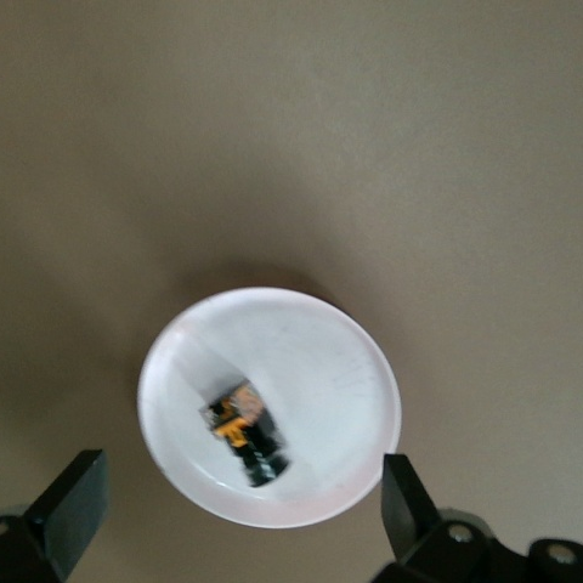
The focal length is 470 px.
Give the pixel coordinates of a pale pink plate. column 338, row 363
